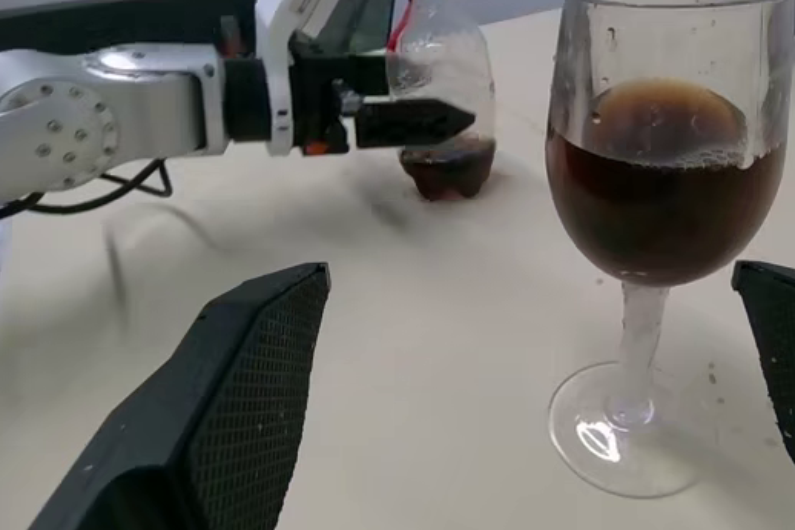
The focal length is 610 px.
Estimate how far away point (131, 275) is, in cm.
35.6
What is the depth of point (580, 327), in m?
0.30
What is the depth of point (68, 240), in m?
0.39
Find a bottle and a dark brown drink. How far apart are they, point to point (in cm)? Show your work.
Bottle: at (439, 59), depth ≈ 35.5 cm
Dark brown drink: at (660, 217), depth ≈ 16.0 cm
Difference in the image plane ≈ 11.4 cm
Depth difference = 35.5 − 16.0 = 19.5 cm
Distance = √(difference in the image plane² + depth difference²) = √(11.4² + 19.5²) = 22.6 cm
